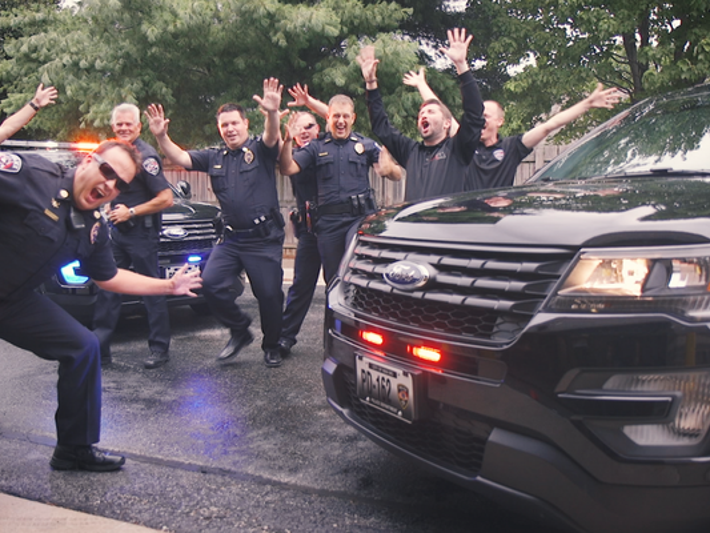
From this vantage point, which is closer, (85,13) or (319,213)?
(319,213)

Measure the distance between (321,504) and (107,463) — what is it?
1062mm

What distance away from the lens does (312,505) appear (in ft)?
9.42

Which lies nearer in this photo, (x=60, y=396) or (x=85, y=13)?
(x=60, y=396)

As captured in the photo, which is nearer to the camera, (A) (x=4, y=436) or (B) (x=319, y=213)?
(A) (x=4, y=436)

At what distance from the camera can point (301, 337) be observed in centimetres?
619

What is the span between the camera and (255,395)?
4.51 meters

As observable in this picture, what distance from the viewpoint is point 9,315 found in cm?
313

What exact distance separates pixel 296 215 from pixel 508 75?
422 inches

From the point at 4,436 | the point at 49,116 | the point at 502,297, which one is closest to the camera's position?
the point at 502,297

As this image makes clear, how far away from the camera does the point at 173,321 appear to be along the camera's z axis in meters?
7.07

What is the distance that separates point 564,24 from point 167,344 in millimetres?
9026

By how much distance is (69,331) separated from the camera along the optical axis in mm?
3213

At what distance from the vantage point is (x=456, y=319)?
2.20m

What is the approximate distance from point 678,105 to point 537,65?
902 cm

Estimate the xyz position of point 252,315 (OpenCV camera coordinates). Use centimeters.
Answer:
(-102, 48, 726)

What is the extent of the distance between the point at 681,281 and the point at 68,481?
103 inches

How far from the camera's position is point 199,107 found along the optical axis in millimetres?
14449

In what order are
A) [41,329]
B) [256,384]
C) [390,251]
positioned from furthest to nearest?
[256,384]
[41,329]
[390,251]

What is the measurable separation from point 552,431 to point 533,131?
3.28 metres

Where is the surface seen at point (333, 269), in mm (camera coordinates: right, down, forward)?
(-160, 25, 5464)

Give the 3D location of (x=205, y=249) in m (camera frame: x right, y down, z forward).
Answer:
(-1.29, -0.14, 6.31)

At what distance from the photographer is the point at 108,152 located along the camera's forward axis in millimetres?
3033
